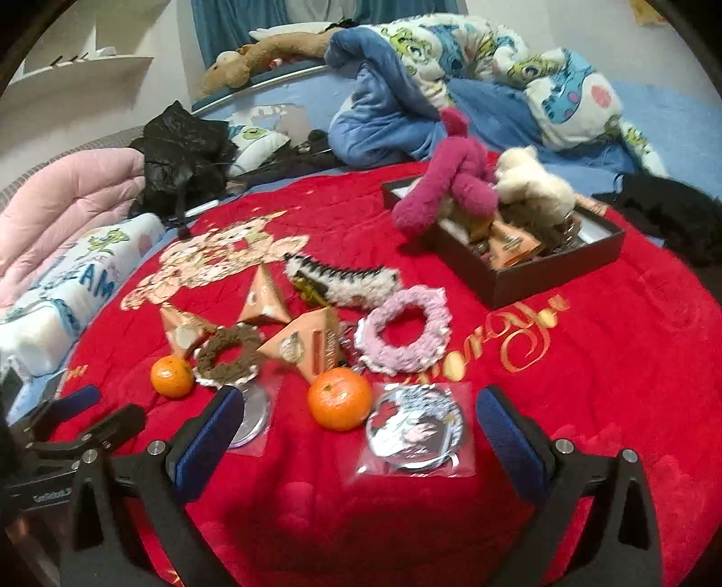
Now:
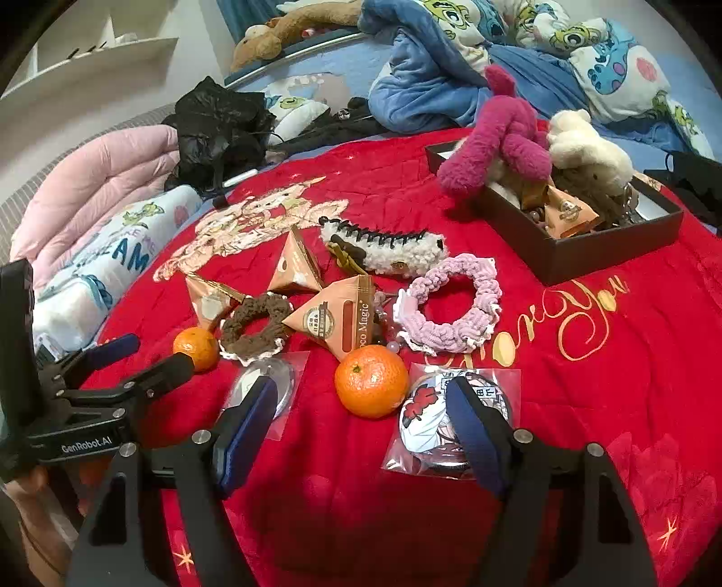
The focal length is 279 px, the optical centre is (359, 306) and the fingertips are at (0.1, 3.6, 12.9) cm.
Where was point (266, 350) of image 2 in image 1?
[241, 376]
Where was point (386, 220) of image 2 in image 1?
[345, 255]
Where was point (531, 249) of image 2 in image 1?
[476, 279]
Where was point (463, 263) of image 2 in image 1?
[415, 295]
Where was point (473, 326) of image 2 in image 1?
[425, 348]
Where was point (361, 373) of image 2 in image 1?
[331, 391]
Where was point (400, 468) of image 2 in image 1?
[371, 471]
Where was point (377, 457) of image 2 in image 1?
[350, 464]
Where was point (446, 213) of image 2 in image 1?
[400, 248]
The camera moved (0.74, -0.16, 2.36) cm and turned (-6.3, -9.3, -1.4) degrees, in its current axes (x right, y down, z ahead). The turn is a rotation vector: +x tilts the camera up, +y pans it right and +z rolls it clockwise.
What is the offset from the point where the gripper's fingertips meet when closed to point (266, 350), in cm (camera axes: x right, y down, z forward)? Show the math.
In image 1: (241, 376)
Lens distortion: too large to triangulate
Depth by eye ≈ 17.7 cm
Right of the camera ≈ -6.2 cm
Down from the camera ≈ 2.9 cm
Offset = (right, down, depth) − fingertips = (-6.2, 2.9, 17.7) − (0.1, 3.6, 12.9) = (-6.3, -0.7, 4.8) cm
Is that point where the fingertips would close? no
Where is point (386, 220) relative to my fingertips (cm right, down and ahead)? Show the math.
In image 1: (345, 255)
Lens distortion: small
With the camera's turn undone = (345, 255) rotated by (6.3, 9.3, 1.4) degrees = (392, 222)
Shift in x = 392 − 386 = 6 px, too small to triangulate
Depth by eye ≈ 29.5 cm
Right of the camera ≈ 3.0 cm
Down from the camera ≈ -9.4 cm
Offset = (right, down, depth) − fingertips = (3.0, -9.4, 29.5) − (0.1, 3.6, 12.9) = (2.9, -13.0, 16.6) cm
Is that point where the fingertips would close? no
